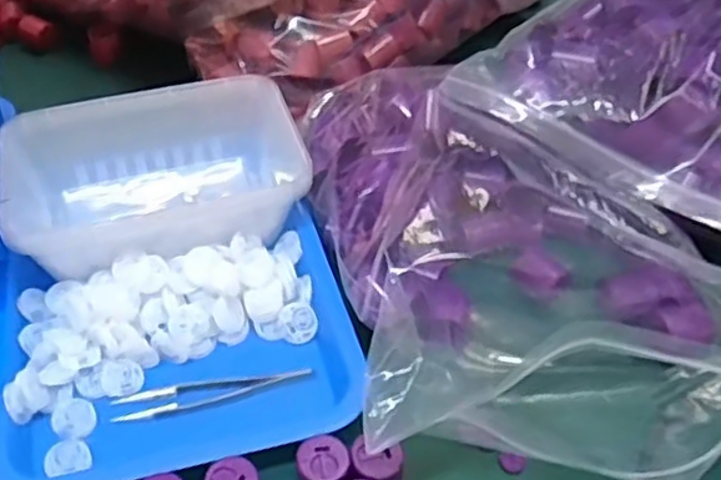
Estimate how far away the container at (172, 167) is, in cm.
57.0
